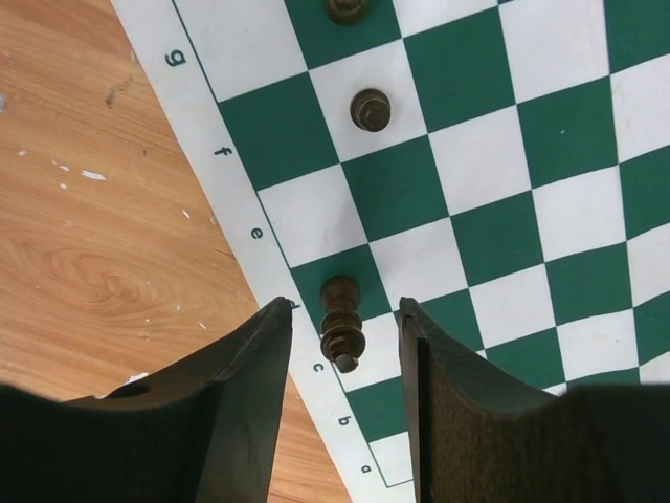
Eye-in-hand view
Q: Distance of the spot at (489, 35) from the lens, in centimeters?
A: The spot at (489, 35) has a depth from the camera of 16.6 centimeters.
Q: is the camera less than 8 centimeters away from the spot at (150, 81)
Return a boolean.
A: false
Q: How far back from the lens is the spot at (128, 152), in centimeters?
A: In this image, the depth of the spot at (128, 152) is roughly 18.3 centimeters.
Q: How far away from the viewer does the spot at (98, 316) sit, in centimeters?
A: The depth of the spot at (98, 316) is 21.2 centimeters.
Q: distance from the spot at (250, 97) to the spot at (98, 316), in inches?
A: As the crow flies, the spot at (250, 97) to the spot at (98, 316) is 4.8 inches.
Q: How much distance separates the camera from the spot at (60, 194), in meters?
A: The spot at (60, 194) appears at a camera distance of 0.189 meters.
